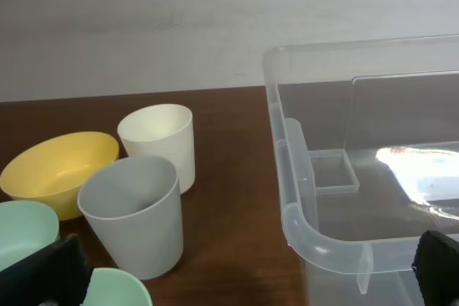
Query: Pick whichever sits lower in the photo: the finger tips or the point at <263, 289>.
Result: The point at <263, 289>.
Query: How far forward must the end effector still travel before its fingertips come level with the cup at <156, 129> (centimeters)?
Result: 27 centimeters.
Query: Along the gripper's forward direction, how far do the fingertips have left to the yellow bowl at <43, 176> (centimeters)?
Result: 26 centimeters.
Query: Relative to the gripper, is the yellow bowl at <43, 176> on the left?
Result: Yep.
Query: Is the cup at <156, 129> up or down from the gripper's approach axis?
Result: Down.
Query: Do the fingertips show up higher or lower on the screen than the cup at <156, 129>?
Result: Lower.
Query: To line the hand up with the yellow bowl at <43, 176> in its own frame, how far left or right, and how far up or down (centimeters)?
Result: 25 centimeters to the left, 15 centimeters down.
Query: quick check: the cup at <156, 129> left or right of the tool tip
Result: Left.
